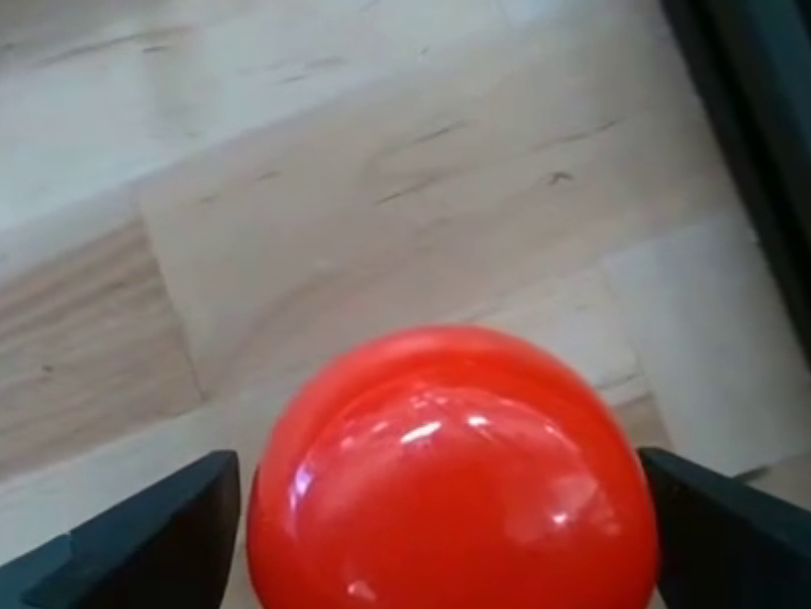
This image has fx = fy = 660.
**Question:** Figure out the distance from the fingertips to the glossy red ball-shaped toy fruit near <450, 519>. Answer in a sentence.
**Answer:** The gap between the jaw tips and the glossy red ball-shaped toy fruit near <450, 519> is about 0.030 metres.

